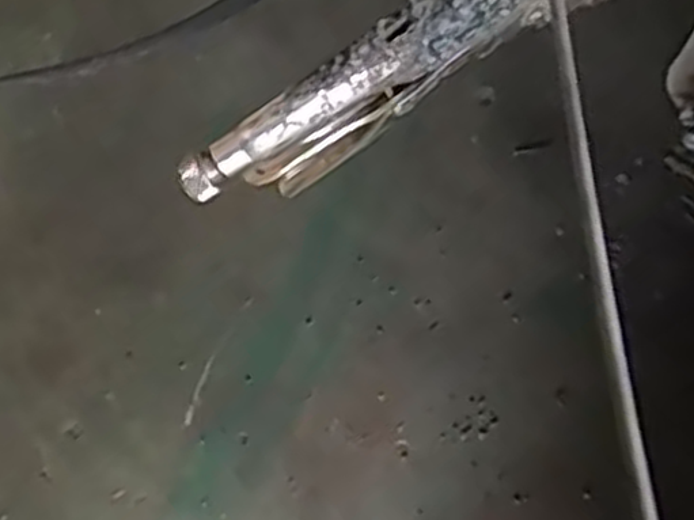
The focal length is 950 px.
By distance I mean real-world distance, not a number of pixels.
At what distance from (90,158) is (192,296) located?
112 millimetres

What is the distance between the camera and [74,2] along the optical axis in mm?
631

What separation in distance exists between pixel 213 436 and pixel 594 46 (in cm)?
34.1

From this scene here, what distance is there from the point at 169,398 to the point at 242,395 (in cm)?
4.2

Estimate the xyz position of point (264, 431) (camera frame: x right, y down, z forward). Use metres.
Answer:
(-0.047, 0.096, 0.532)

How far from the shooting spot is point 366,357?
553 mm

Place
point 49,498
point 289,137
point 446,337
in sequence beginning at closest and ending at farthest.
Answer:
point 289,137
point 49,498
point 446,337

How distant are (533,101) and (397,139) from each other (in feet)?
0.294

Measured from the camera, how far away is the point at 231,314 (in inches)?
21.90

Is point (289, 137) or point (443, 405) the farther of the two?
point (443, 405)

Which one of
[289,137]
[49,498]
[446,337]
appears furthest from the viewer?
[446,337]

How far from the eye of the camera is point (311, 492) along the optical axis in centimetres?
52.3

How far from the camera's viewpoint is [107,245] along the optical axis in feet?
1.849

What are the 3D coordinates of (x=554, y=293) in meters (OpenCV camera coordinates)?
(0.120, 0.020, 0.578)

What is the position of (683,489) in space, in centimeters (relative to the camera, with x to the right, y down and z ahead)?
(18.8, 13.0, 56.6)

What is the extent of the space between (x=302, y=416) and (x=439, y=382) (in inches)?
3.17

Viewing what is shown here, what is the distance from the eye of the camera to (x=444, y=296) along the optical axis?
57.0 centimetres

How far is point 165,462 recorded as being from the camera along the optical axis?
0.520 meters

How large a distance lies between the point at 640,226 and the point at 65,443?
0.362 m

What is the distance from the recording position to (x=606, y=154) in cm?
60.7

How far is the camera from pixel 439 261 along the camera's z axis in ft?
1.896

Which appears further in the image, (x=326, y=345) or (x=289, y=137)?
(x=326, y=345)
